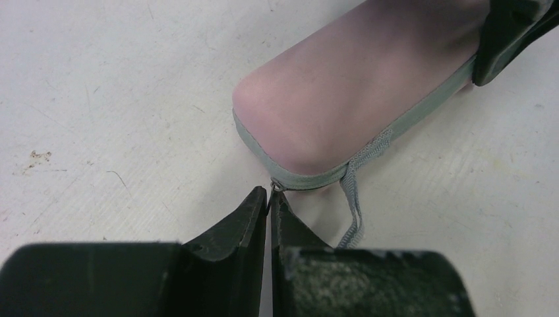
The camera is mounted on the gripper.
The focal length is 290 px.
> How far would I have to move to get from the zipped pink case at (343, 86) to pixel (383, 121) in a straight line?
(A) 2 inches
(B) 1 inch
B
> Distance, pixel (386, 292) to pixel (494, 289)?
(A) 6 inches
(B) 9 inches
A
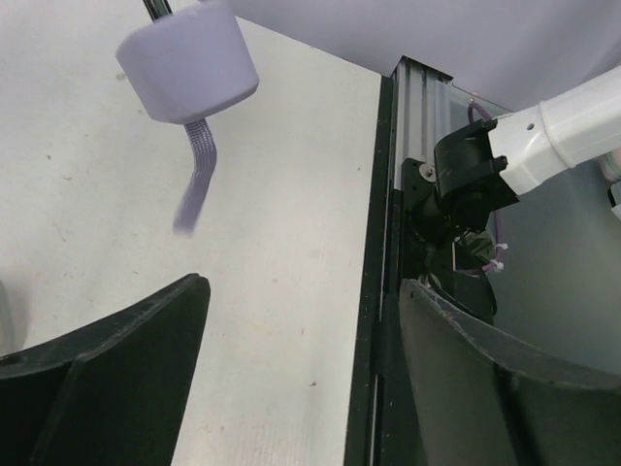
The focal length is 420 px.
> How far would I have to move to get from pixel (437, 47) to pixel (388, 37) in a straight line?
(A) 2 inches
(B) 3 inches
B
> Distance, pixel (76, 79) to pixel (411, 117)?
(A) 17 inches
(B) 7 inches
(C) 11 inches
A
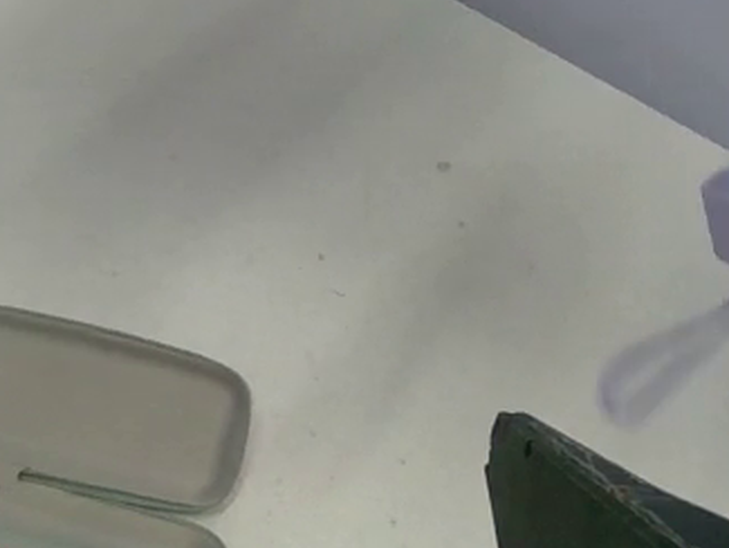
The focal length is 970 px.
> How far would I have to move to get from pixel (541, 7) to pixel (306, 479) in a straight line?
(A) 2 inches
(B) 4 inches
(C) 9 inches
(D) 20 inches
D
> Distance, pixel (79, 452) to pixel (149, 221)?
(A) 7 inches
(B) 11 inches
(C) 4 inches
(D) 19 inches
A
